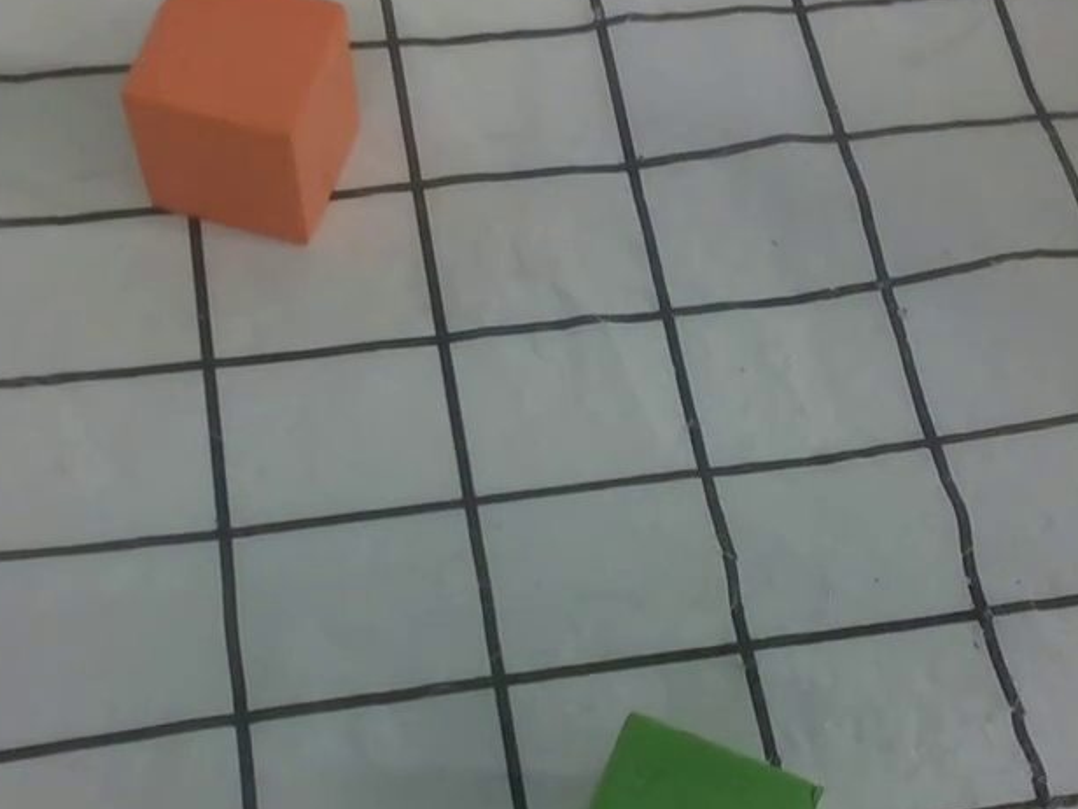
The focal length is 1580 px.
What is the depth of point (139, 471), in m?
0.315
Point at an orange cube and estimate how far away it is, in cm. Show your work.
Position in the image: (238, 83)
Edges: (128, 76), (356, 131)
Span in the image = √((356 - 128)² + (131 - 76)²) = 235 px
Physical span ≈ 5.0 cm
Depth = focal length · physical span / span in the image = 1580 · 5.0 / 235 = 33.6 cm
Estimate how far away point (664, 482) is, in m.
0.321
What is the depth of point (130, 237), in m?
0.339
